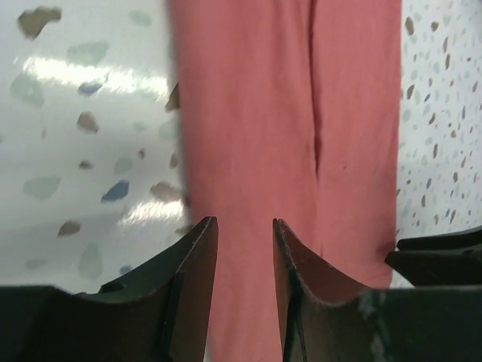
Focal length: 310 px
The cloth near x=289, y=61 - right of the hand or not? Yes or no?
yes
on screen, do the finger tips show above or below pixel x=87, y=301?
above
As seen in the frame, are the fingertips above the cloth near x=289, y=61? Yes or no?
no
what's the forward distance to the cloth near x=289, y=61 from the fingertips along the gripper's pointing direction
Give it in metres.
approximately 0.139 m
